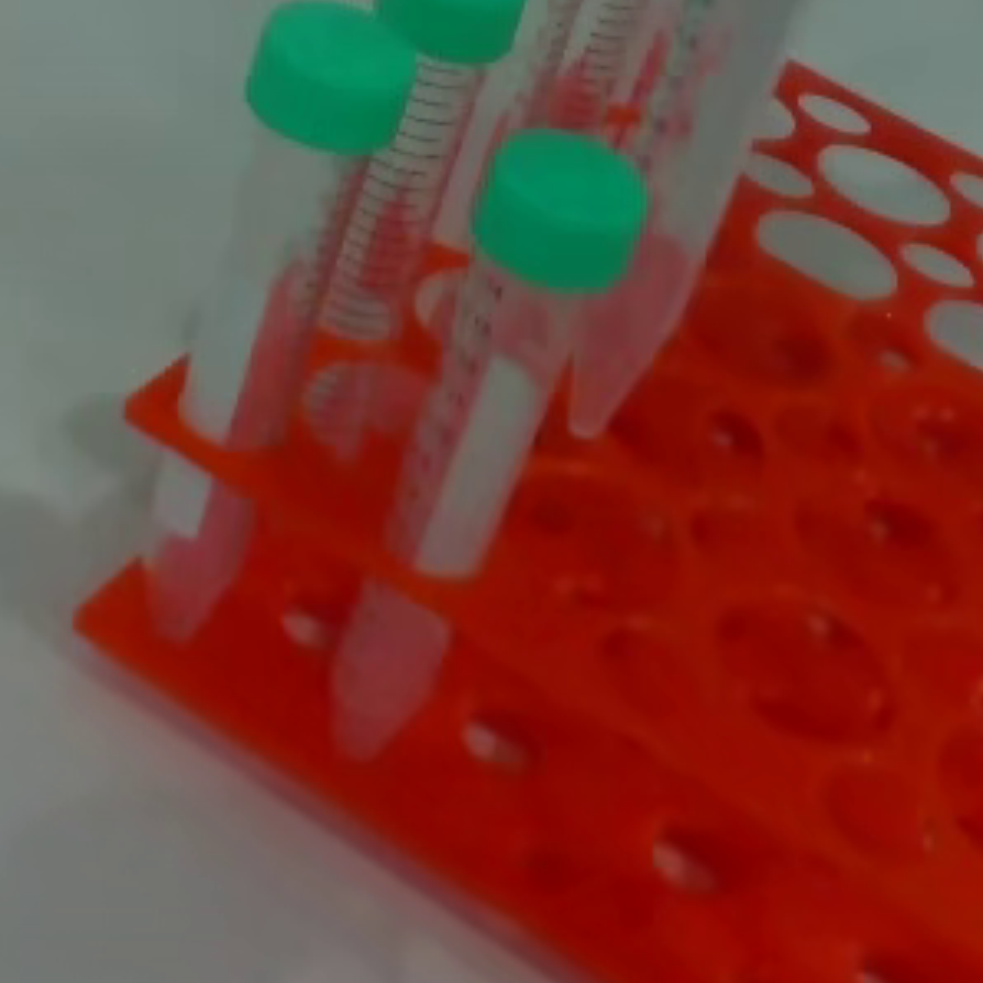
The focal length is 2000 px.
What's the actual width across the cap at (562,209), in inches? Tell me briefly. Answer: The span of the cap at (562,209) from edge to edge is 0.8 inches.
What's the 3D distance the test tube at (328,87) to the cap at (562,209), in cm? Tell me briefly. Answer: The 3D distance between the test tube at (328,87) and the cap at (562,209) comes to 3.4 centimeters.
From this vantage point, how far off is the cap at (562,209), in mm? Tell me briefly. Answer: From where the picture was taken, the cap at (562,209) is about 246 millimeters away.
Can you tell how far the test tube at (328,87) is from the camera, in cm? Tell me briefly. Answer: The z-distance from the camera to the test tube at (328,87) is 25.3 centimeters.
